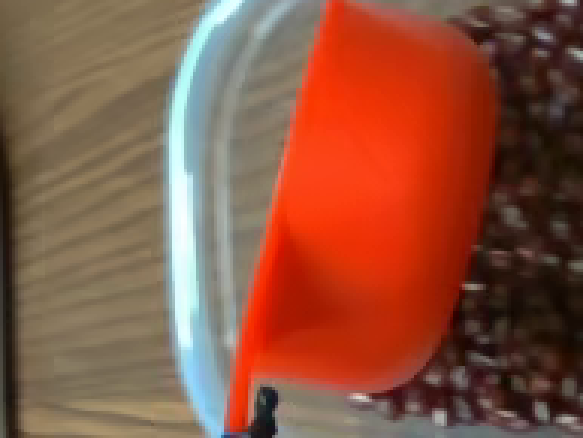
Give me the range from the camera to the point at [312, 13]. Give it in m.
Around 0.215 m
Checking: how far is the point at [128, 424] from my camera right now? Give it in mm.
Around 337 mm
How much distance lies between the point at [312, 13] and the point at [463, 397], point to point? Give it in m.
Around 0.088 m
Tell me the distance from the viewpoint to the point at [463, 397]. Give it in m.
Around 0.212 m
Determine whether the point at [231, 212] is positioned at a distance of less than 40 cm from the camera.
Yep
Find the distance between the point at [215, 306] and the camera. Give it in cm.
Around 21.4 cm
